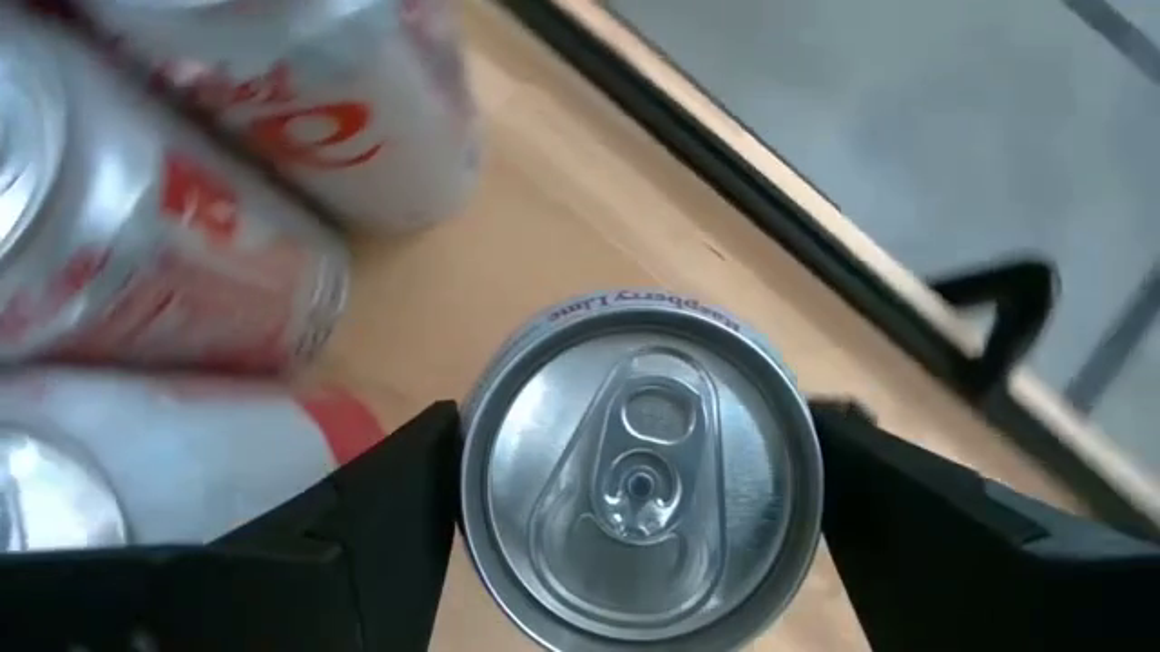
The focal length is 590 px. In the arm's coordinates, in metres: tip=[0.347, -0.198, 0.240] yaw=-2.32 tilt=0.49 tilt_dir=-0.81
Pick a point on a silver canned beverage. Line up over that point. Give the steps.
Silver canned beverage: at (642, 459)
Where the gripper would land: (647, 427)
Offset right in the picture: about -0.003 m
Offset up in the picture: about -0.004 m
Picture right, in the arm's axes = (cos(yaw), sin(yaw)) = (cos(-2.32), sin(-2.32)) = (-0.681, -0.732)
Picture up, in the arm's axes = (-sin(yaw), cos(yaw)) = (0.732, -0.681)
Move = offset right * picture right + offset up * picture up = -0.003 * (-0.681, -0.732) + (-0.004) * (0.732, -0.681) = (-0.001, 0.005) m
Goal = tip + move = (0.347, -0.198) + (-0.001, 0.005) = (0.346, -0.193) m
Length of the move = sqrt((-0.001)^2 + 0.005^2) = 0.005 m
Lined up before moving (within 0.02 m)? 0.005 < 0.02, so yes
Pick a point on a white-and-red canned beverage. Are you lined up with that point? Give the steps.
White-and-red canned beverage: at (174, 270)
Where the gripper would land: (647, 427)
Offset right in the picture: about -0.092 m
Offset up in the picture: about 0.029 m
Picture right, in the arm's axes = (cos(yaw), sin(yaw)) = (cos(-2.32), sin(-2.32)) = (-0.681, -0.732)
Picture up, in the arm's axes = (-sin(yaw), cos(yaw)) = (0.732, -0.681)
Move = offset right * picture right + offset up * picture up = -0.092 * (-0.681, -0.732) + 0.029 * (0.732, -0.681) = (0.084, 0.048) m
Goal = tip + move = (0.347, -0.198) + (0.084, 0.048) = (0.431, -0.150) m
Length of the move = sqrt(0.084^2 + 0.048^2) = 0.097 m
Lined up (within 0.02 m)? 0.097 >= 0.02, so no
